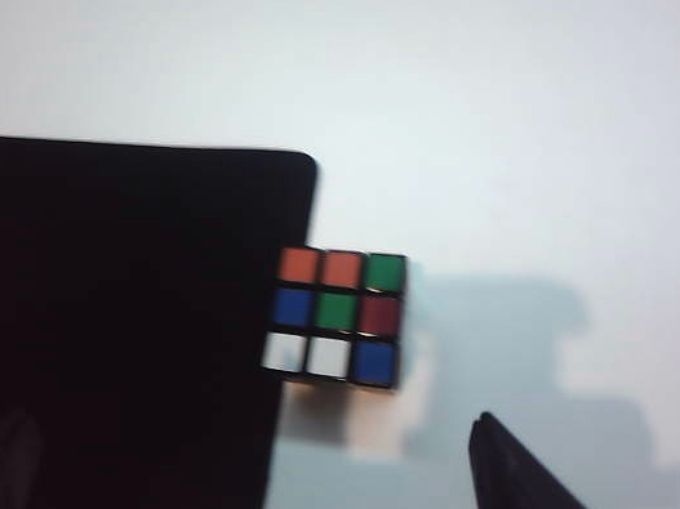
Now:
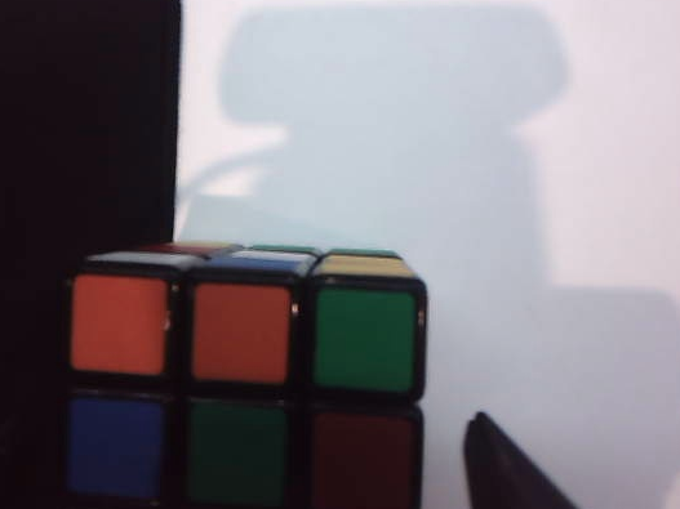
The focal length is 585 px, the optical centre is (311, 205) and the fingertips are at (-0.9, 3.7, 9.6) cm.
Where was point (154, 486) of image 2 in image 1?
[304, 321]
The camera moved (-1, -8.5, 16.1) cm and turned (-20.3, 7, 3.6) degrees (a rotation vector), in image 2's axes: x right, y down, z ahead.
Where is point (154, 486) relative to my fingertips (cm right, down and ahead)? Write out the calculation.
Same point in image 1: (304, 321)
Lens distortion: small
Without the rotation = (304, 321) rotated by (20.3, -7, -3.6) degrees = (232, 114)
Shift in y = 114 - 486 = -372 px
Pixels from centre = 114 - 205 = -91 px
Depth = (focal length * move down - pixels from centre * move ahead) / shift = (585 * (-8.5) - (-91) * 16.1) / (-372) = (-4972.5 - (-1465.1)) / (-372) = -3507.4 / (-372) = 9.4 cm
Right of the camera = (x - centre x) * depth / focal length = (154 - 311) * 9.4 / 585 = -2.5 cm
Down from the camera = (y - centre y) * depth / focal length = (486 - 205) * 9.4 / 585 = 4.5 cm
From the fingertips = (right, down, depth) - fingertips = (-2.5, 4.5, 9.4) - (-0.9, 3.7, 9.6) = (-1.6, 0.8, -0.2) cm
Between the fingers? yes
